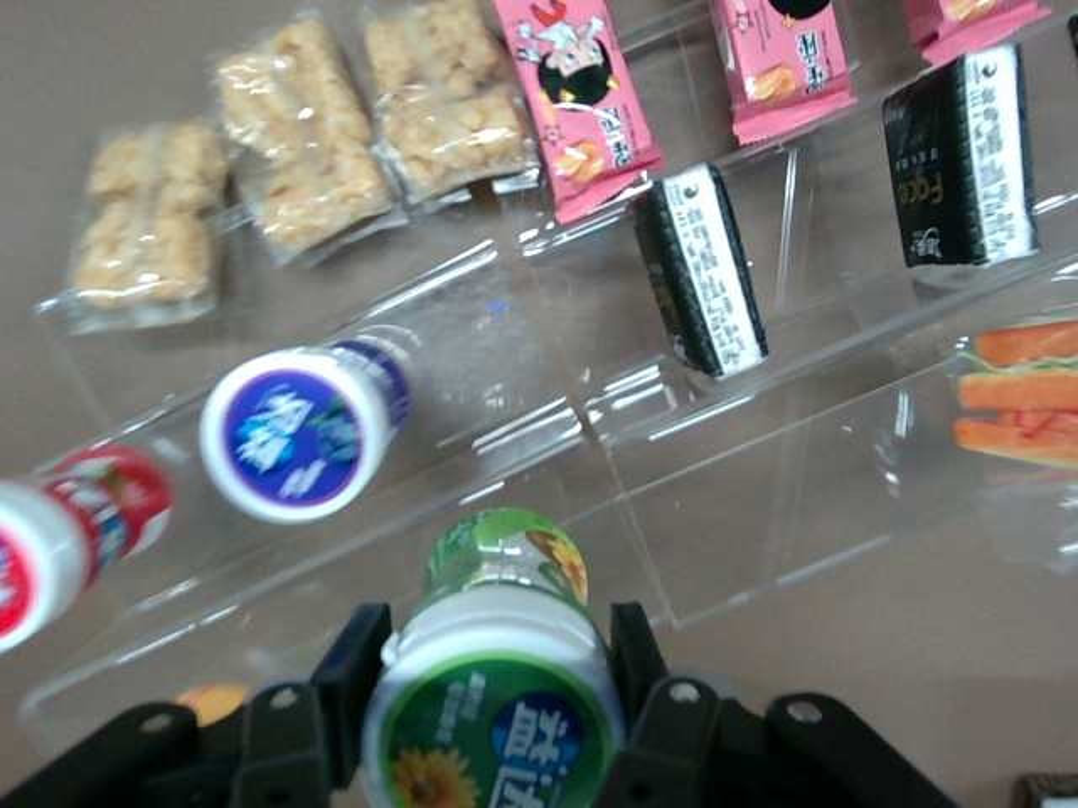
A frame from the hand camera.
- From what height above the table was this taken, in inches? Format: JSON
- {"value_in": 14.8}
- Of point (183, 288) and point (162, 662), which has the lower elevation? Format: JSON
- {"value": "point (183, 288)"}
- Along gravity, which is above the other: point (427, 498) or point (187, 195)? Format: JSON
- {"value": "point (187, 195)"}
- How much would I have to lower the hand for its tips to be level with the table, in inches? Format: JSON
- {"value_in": 9.0}
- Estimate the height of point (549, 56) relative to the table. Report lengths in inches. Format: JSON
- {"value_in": 2.6}
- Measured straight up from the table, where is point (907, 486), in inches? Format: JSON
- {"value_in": 0.0}
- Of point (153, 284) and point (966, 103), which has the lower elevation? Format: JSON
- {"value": "point (153, 284)"}
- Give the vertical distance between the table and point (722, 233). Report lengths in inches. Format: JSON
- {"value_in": 5.6}
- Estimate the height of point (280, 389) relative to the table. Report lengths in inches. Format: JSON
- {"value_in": 6.7}
